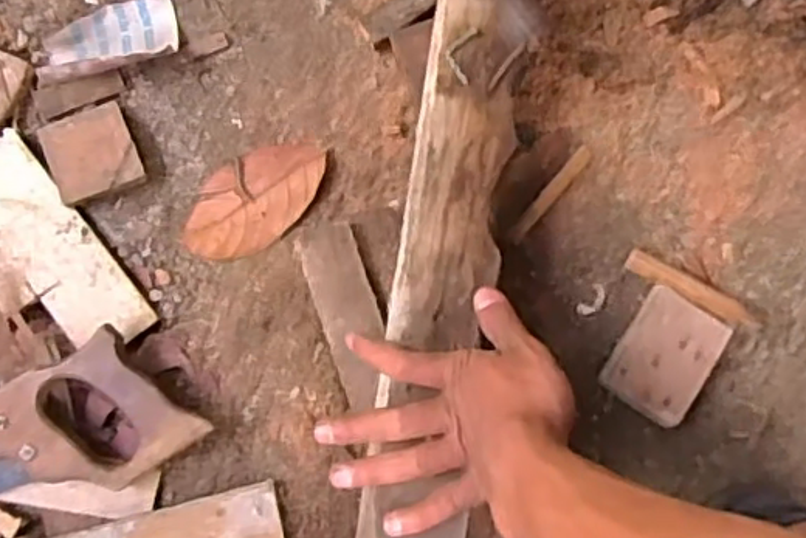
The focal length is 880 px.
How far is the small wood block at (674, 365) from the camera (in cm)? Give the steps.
Edge pixels: (697, 306), (632, 409)
Physical size ≈ 8.4 cm
Size in the image = √((697 − 632)² + (409 − 306)²) = 122 px
Depth = focal length × physical size / size in the image = 880 × 8.4 / 122 = 60.6 cm
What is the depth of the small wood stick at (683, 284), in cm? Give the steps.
Edge pixels: (627, 255), (759, 325)
Physical size ≈ 10.4 cm
Size in the image = √((759 − 627)² + (325 − 255)²) = 149 px
Depth = focal length × physical size / size in the image = 880 × 10.4 / 149 = 61.4 cm
